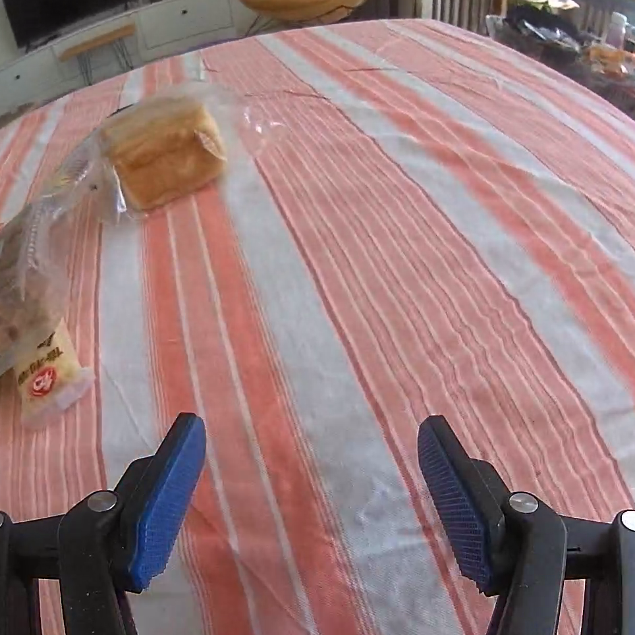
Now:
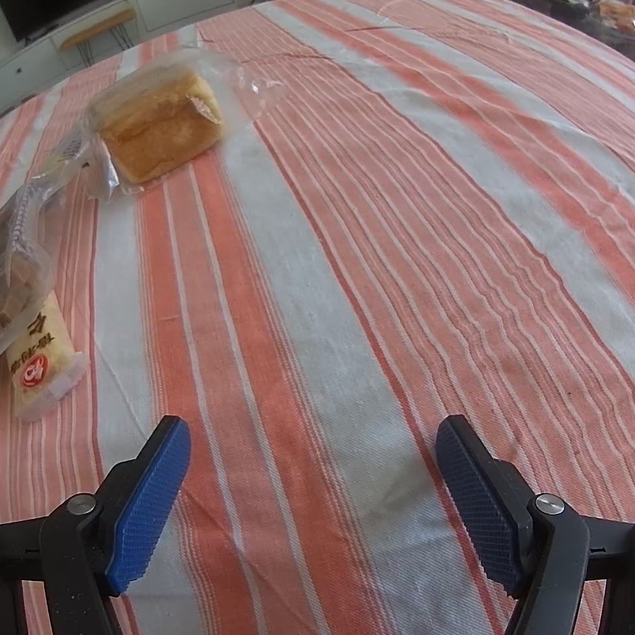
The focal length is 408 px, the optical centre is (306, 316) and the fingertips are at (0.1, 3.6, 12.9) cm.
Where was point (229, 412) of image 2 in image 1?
[227, 429]
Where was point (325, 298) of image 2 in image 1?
[316, 331]
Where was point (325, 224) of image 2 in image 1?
[317, 262]
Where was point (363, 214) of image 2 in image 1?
[353, 254]
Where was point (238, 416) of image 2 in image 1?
[235, 433]
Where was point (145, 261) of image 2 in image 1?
[149, 285]
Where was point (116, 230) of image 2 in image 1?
[121, 253]
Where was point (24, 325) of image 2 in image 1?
[34, 338]
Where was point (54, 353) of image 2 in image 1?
[62, 366]
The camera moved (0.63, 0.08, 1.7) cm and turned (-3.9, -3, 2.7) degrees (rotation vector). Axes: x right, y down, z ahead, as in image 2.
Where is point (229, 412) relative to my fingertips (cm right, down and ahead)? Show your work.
Same point in image 1: (227, 429)
Lens distortion: small
Corrected for the turn = (227, 429) rotated by (3.9, 3, -2.7) degrees = (255, 402)
Shift in x = 255 - 229 = 26 px
Pixels from centre = 255 - 306 = -51 px
Depth = (focal length · move right - pixels from centre · move ahead) / shift = (408 · 0.63 - (-51) · 1.7) / 26 = (257.04 - (-86.7)) / 26 = 343.74 / 26 = 13.2 cm
Right of the camera = (x - centre x) · depth / focal length = (229 - 306) · 13.2 / 408 = -2.5 cm
Down from the camera = (y - centre y) · depth / focal length = (412 - 316) · 13.2 / 408 = 3.1 cm
From the fingertips = (right, down, depth) - fingertips = (-2.5, 3.1, 13.2) - (0.1, 3.6, 12.9) = (-2.6, -0.5, 0.3) cm
Between the fingers? maybe
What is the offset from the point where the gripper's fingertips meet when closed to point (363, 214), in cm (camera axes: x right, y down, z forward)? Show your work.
Same point in image 1: (353, 254)
Lens distortion: small
Corrected for the turn = (353, 254) rotated by (3.9, 3, -2.7) degrees = (372, 222)
Shift in x = 372 - 363 = 9 px, too small to triangulate
Depth ≈ 17.7 cm
Right of the camera ≈ 2.6 cm
Down from the camera ≈ -4.6 cm
From the fingertips = (right, down, depth) - fingertips = (2.6, -4.6, 17.7) - (0.1, 3.6, 12.9) = (2.5, -8.2, 4.8) cm
Between the fingers? no
